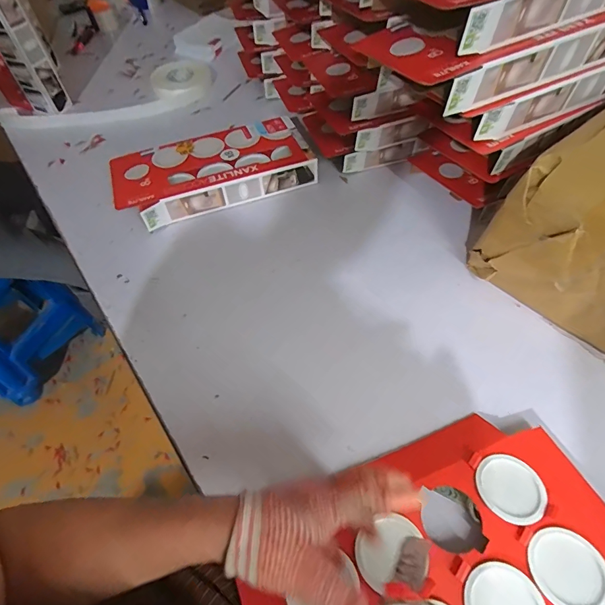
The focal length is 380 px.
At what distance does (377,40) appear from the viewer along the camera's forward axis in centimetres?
54.7

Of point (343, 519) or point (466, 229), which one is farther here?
point (466, 229)

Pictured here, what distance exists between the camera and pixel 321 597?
245mm

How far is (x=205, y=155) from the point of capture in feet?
2.526

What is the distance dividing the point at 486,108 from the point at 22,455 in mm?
1588

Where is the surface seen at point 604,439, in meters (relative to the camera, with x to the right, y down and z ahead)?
(0.383, 0.174, 0.476)

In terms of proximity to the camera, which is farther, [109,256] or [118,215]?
[118,215]

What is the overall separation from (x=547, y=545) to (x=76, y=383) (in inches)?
61.16

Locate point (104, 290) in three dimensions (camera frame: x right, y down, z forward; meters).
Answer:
(-0.339, -0.021, 0.643)

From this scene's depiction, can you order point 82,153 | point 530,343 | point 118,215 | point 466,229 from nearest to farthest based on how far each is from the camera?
1. point 530,343
2. point 466,229
3. point 118,215
4. point 82,153

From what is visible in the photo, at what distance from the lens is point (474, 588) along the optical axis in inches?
14.52

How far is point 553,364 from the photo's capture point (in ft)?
1.738

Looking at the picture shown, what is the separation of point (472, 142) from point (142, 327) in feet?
1.902

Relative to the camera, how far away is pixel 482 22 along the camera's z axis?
0.428 metres

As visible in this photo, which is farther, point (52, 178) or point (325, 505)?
point (52, 178)

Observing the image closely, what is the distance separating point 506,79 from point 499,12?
0.083m

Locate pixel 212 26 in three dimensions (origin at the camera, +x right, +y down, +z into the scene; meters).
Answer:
(-0.270, -0.826, 1.125)

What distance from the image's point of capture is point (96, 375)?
148.0 centimetres

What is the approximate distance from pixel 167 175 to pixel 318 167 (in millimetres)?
309

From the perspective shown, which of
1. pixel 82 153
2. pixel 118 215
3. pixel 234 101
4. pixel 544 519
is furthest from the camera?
pixel 234 101

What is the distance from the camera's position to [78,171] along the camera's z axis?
2.872 ft

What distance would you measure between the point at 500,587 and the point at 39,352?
1.511m

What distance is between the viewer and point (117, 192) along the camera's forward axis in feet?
2.352
